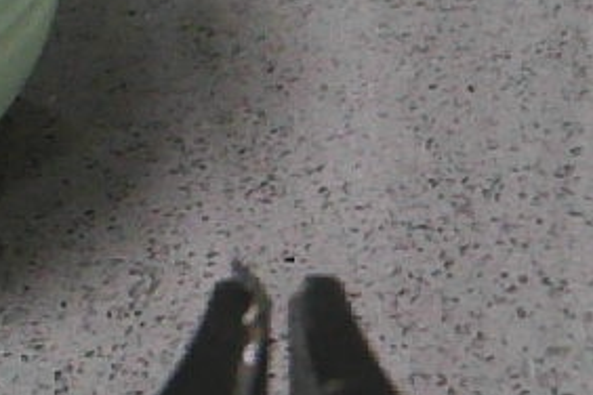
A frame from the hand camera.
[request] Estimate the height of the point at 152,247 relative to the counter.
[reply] 0.0 cm
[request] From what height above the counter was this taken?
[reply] 19.1 cm
